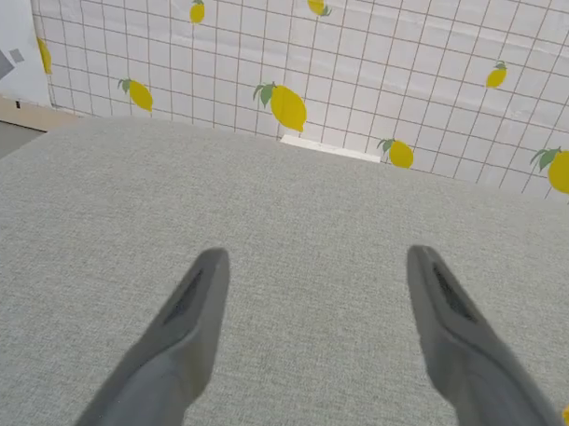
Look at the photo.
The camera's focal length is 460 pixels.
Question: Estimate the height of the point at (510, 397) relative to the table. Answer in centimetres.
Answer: 14.8 centimeters

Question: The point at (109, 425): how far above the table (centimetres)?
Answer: 14.0 centimeters

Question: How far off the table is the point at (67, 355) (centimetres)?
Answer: 0.0 centimeters

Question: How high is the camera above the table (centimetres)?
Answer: 20.6 centimeters

